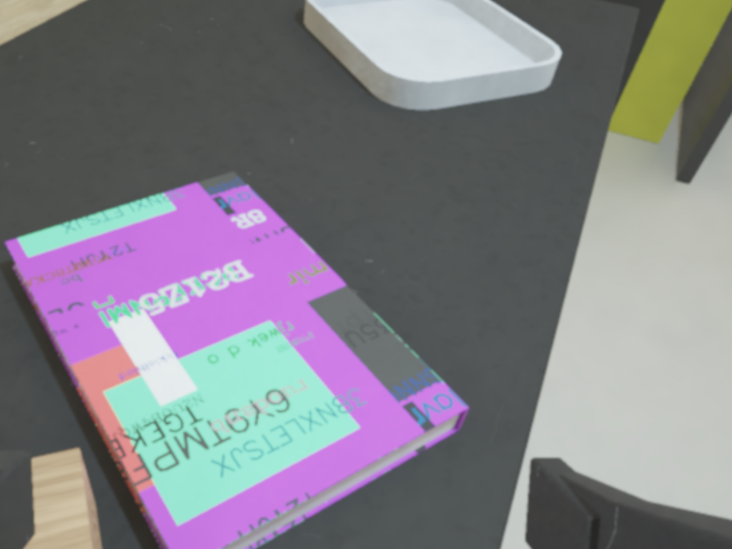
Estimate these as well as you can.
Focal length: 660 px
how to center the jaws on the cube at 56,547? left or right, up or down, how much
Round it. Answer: 0.08 metres left, 0.05 metres down
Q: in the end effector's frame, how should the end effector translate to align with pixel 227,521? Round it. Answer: 0.02 metres left, 0.06 metres down
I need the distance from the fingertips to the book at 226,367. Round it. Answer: roughly 0.18 metres
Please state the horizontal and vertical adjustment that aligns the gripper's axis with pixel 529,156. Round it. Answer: 0.19 metres right, 0.10 metres up
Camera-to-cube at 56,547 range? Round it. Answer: roughly 0.23 metres
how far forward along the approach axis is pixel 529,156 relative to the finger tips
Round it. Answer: roughly 0.38 metres
